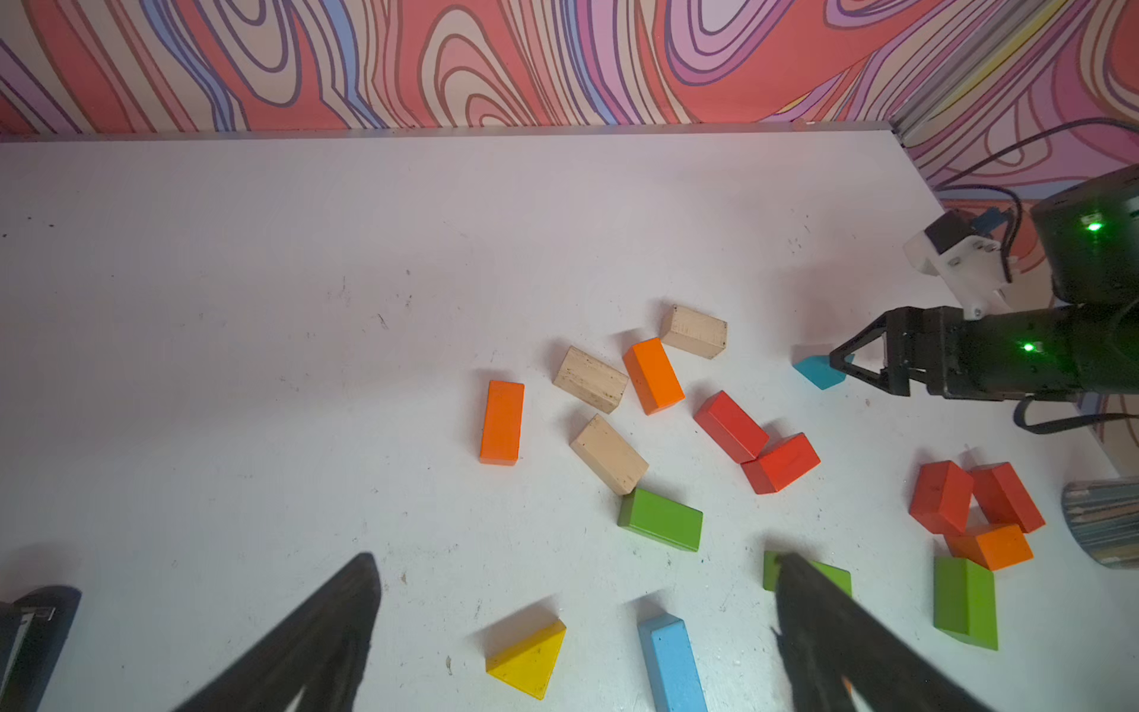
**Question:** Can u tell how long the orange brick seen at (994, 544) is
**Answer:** 6.3cm

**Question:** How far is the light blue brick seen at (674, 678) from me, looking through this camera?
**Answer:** 28.0cm

